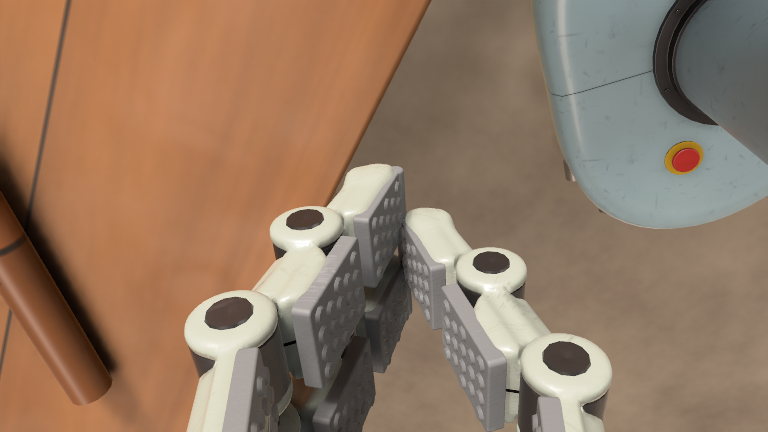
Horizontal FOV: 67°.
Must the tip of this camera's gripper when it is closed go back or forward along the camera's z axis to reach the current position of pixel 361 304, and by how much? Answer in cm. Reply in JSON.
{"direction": "back", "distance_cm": 2.8}

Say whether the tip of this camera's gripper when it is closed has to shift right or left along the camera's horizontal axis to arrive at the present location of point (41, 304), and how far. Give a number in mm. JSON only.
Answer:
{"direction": "left", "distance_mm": 123}

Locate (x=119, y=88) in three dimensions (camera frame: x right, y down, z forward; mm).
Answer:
(-79, -38, 172)

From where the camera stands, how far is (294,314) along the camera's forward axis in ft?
0.311

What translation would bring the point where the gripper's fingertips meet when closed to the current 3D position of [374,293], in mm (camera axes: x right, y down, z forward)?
(-7, 9, -8)

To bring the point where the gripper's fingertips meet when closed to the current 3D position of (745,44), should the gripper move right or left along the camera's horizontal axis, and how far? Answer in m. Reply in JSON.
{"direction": "right", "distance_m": 0.332}

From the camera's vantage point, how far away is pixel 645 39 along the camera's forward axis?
67.7cm

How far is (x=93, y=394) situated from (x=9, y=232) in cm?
7.2

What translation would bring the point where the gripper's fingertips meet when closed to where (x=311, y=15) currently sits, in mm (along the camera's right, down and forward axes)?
(-25, -65, 13)

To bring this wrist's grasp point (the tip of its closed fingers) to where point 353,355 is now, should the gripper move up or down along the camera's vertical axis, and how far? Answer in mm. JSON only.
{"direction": "down", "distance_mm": 20}

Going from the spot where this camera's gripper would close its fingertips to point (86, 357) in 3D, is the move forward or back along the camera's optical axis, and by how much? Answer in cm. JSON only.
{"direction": "forward", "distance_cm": 7.0}

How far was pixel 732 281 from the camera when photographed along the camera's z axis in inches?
45.43

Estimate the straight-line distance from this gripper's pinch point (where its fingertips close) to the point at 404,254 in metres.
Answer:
0.001

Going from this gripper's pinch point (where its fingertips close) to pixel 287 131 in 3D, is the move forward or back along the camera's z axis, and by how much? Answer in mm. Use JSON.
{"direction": "forward", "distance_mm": 31}

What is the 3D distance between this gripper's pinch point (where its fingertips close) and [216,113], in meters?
0.075

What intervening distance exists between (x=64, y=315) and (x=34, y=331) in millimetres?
10

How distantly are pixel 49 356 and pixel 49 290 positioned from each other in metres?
0.026

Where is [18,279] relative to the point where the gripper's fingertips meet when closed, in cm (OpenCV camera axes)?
(-12.6, 1.1, 4.6)

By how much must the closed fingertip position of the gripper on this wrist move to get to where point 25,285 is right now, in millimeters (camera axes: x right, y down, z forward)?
(-125, 14, 48)

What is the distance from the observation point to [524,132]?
3.338ft
